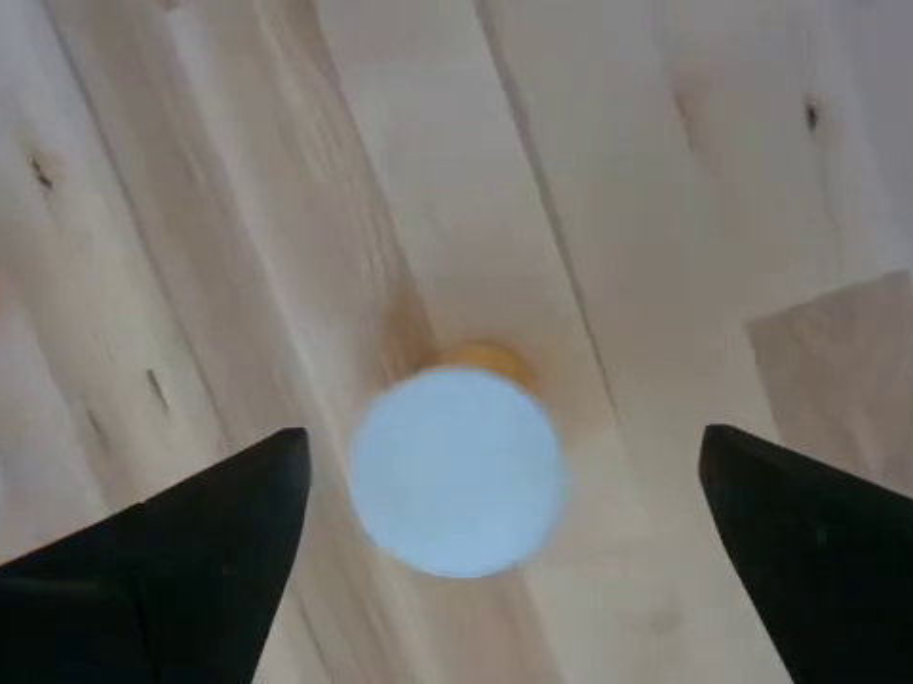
how far is the table @ (699, 171) from the lone pill bottle @ (455, 470) in real life
I need it in inches.

4.5

Am I right that the lone pill bottle @ (455, 470) is wider than 4 inches? Yes or no?

no

I'm trying to tell which is farther from the camera, the lone pill bottle @ (455, 470) or the table @ (699, 171).

table

